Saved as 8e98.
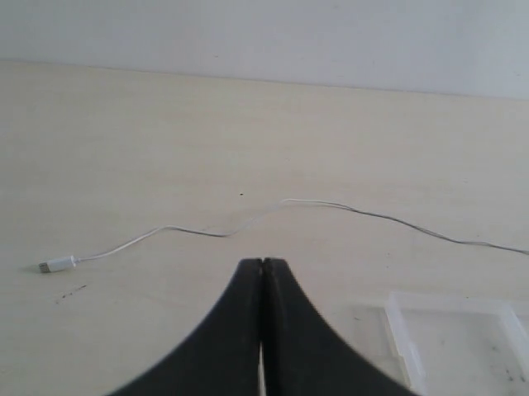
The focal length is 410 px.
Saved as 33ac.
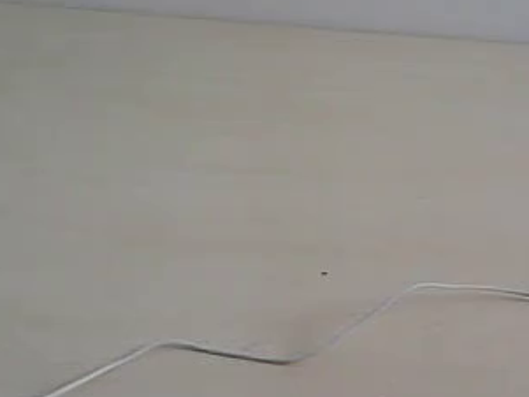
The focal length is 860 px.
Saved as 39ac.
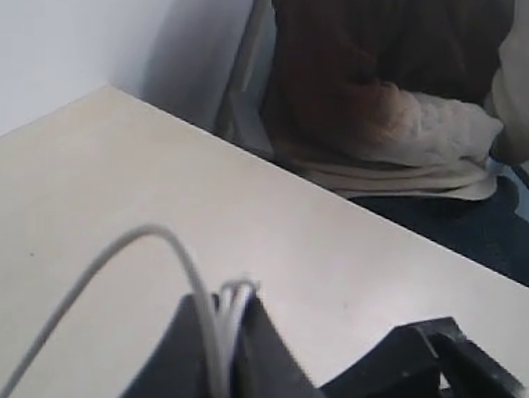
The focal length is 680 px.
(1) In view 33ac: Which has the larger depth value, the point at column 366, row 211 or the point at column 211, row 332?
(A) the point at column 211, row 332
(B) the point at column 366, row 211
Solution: (B) the point at column 366, row 211
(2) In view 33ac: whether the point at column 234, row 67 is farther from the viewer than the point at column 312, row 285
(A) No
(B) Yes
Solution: (B) Yes
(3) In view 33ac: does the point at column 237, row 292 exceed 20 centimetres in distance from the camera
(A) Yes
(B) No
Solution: (A) Yes
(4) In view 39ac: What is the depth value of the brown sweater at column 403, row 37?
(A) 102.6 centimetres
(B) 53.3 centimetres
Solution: (A) 102.6 centimetres
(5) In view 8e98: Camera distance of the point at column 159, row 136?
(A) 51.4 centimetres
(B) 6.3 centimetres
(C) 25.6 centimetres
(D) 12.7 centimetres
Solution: (A) 51.4 centimetres
